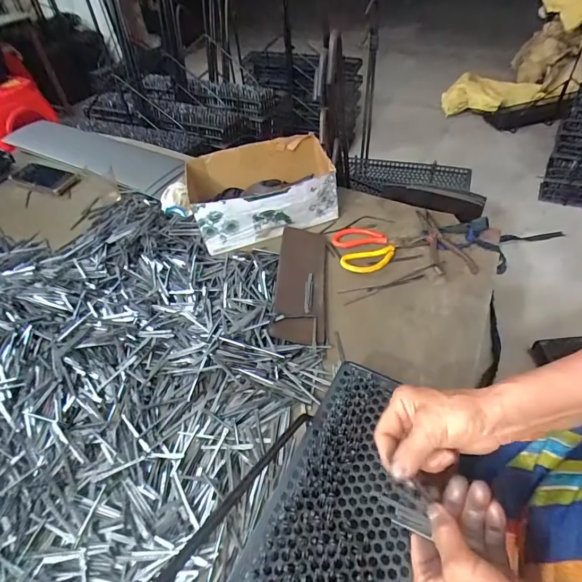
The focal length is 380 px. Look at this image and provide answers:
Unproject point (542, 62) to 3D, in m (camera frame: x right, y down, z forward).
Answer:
(1.210, -1.095, 1.806)

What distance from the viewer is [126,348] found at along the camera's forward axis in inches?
23.53

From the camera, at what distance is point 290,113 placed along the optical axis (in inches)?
76.28

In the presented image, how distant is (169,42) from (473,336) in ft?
4.78

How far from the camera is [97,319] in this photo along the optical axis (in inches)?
25.10

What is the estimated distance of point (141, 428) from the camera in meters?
0.50

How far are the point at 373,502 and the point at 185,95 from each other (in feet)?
5.28

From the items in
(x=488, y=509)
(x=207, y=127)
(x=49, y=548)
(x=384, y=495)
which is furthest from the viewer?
(x=207, y=127)

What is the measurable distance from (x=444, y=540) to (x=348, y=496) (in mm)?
110

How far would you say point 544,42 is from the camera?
1.71 metres

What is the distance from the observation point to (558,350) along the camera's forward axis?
101.3 centimetres

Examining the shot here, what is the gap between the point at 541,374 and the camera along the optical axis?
0.32m

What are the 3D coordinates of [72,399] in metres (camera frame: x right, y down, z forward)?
(-0.311, 0.155, 0.536)

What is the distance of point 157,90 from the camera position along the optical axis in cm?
159.7

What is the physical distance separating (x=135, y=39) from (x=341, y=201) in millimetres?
1299

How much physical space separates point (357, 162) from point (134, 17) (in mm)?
1100

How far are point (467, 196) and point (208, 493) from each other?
65.1 cm

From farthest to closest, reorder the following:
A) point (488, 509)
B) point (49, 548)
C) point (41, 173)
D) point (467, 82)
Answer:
1. point (467, 82)
2. point (41, 173)
3. point (49, 548)
4. point (488, 509)

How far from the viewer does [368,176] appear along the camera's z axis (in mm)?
1058

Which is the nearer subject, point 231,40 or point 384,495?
point 384,495

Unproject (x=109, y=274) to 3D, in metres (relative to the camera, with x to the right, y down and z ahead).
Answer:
(-0.354, -0.032, 0.732)

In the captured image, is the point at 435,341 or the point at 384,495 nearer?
the point at 384,495

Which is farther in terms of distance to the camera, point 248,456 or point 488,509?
point 248,456
